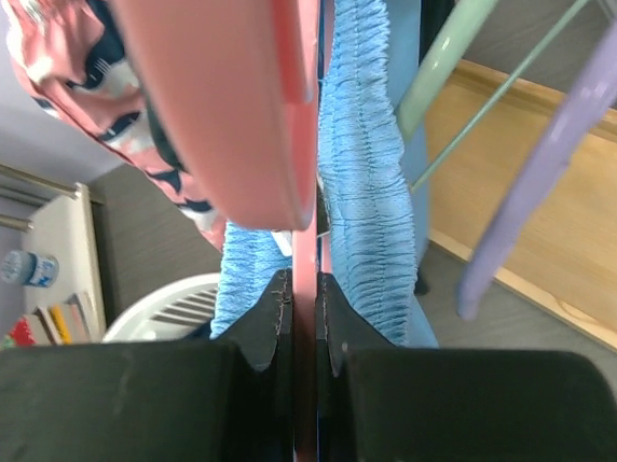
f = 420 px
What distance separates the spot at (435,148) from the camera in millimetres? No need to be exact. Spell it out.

Six hundred eleven millimetres

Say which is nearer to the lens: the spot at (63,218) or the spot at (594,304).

The spot at (594,304)

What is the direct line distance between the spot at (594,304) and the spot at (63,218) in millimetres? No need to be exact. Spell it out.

Nine hundred thirty-eight millimetres

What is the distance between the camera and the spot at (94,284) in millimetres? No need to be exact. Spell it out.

Seven hundred ninety-seven millimetres

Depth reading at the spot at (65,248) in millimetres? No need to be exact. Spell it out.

Eight hundred fifty-two millimetres

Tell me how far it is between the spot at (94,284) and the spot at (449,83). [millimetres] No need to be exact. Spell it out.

Seven hundred thirteen millimetres

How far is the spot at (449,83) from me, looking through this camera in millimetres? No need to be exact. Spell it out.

Six hundred twenty-one millimetres

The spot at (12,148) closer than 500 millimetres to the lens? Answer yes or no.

No

